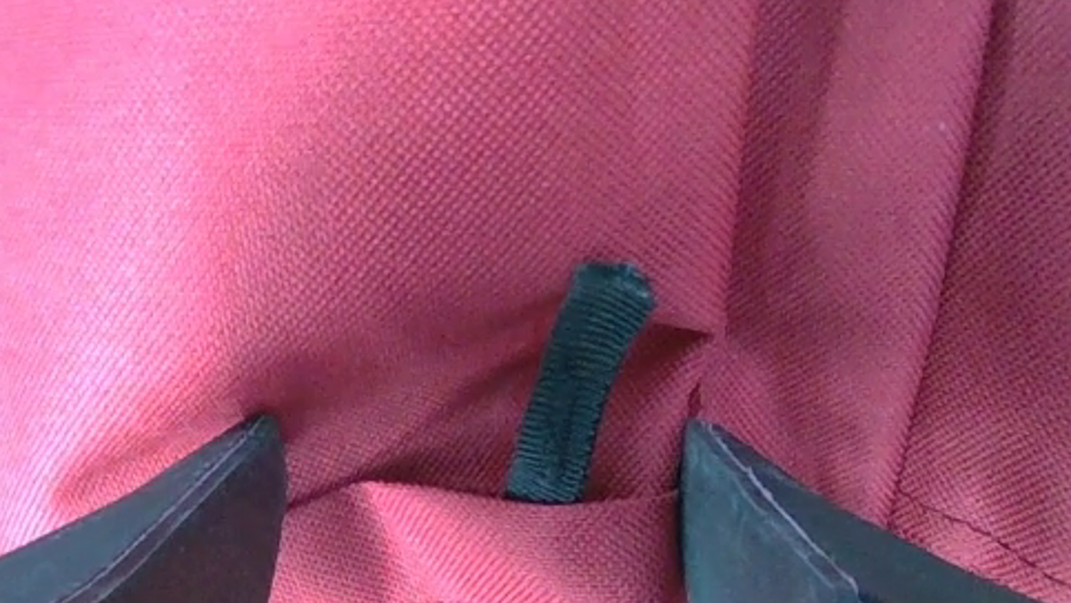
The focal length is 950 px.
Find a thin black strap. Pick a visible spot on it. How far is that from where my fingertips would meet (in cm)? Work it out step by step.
Where the fingertips would meet: pixel (437, 445), depth ≈ 14.9 cm
Thin black strap: pixel (606, 302), depth ≈ 13.2 cm
Forward = object depth − fingertip depth = 13.2 − 14.9 = -1.7 cm
Right of the fingertips ≈ 2.4 cm
Down from the fingertips ≈ -2.2 cm
Distance = √(forward² + right² + down²) = √((-1.7)² + 2.4² + (-2.2)²) = 3.7 cm
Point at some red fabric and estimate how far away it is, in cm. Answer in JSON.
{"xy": [143, 114], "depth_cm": 13.2}
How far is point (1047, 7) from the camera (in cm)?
12.2
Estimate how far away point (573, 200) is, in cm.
12.7
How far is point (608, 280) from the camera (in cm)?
13.1
